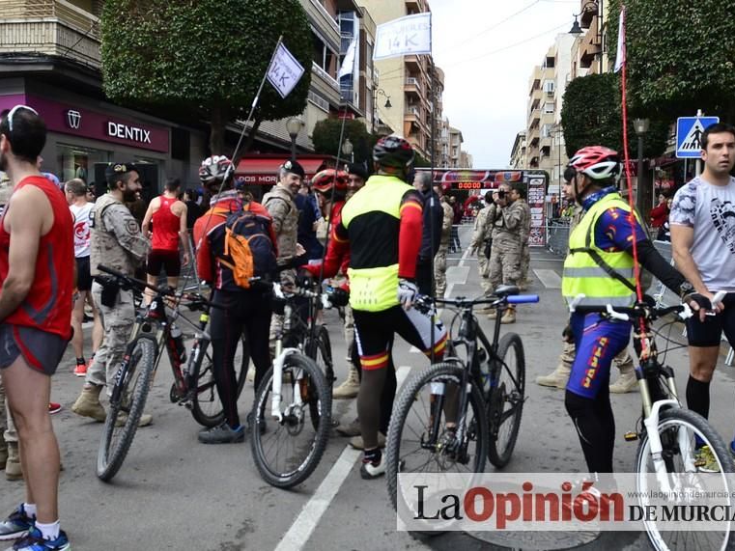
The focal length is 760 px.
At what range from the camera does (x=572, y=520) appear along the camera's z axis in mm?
3695

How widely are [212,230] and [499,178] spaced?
29.9 m

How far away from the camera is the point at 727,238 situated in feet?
13.7

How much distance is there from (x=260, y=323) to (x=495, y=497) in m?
1.97

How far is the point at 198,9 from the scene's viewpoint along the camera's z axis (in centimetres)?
1771

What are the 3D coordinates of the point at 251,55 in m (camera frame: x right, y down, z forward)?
(-2.74, -5.22, 18.06)

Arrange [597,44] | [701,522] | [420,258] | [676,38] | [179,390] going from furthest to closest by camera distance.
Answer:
[597,44] → [676,38] → [420,258] → [179,390] → [701,522]

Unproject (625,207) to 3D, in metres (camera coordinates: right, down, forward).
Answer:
(1.22, -0.32, 3.56)

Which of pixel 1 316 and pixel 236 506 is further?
pixel 236 506

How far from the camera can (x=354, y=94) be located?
145ft

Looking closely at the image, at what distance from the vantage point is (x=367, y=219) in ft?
13.4

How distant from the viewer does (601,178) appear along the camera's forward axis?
3.69 meters

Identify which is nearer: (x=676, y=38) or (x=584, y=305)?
(x=584, y=305)

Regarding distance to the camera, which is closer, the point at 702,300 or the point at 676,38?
the point at 702,300

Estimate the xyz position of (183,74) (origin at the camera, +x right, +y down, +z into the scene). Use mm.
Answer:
(-4269, -4676, 17781)

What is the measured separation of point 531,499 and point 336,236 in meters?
1.82

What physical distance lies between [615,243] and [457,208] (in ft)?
105

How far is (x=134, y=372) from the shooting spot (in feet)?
15.3

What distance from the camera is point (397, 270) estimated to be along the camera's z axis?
160 inches

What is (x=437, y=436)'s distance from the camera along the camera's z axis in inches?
144

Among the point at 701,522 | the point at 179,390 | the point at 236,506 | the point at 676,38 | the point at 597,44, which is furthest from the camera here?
the point at 597,44

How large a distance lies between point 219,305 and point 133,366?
65 cm

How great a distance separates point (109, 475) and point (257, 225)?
1.75 metres
